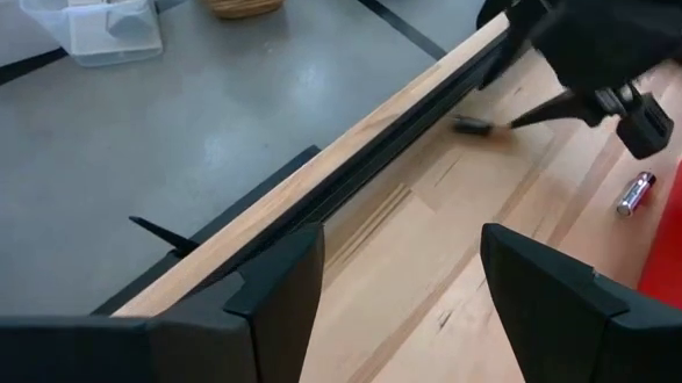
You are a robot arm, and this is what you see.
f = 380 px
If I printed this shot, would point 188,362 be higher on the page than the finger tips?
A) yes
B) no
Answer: B
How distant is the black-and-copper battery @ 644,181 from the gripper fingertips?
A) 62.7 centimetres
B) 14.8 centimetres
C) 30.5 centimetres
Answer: C
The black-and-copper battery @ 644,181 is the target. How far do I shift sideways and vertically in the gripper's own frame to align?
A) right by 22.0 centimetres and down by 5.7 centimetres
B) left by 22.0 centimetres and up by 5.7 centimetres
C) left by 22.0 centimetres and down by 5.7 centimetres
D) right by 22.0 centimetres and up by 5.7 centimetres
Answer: A
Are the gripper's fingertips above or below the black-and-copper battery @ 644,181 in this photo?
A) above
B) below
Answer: B
